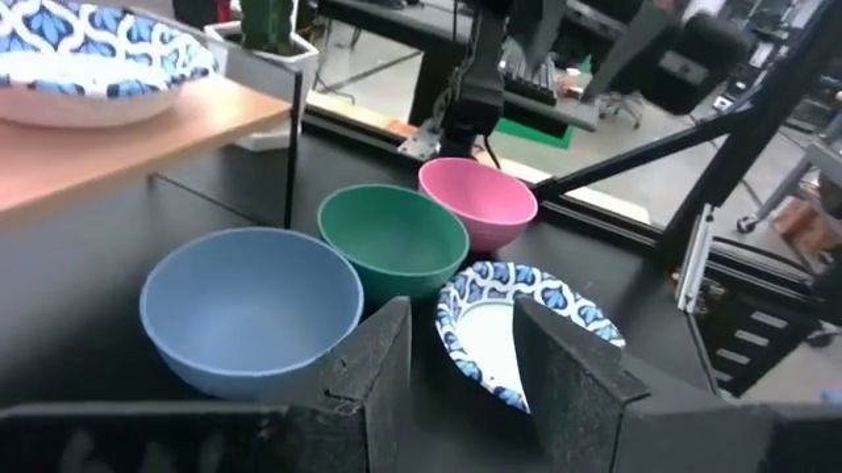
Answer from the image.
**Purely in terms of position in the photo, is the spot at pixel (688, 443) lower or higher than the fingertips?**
Lower

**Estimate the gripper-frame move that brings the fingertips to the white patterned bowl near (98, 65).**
Left: 10.9in, then up: 2.9in, then forward: 10.8in

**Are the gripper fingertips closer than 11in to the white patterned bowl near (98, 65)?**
No

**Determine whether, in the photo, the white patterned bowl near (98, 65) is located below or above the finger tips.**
Above

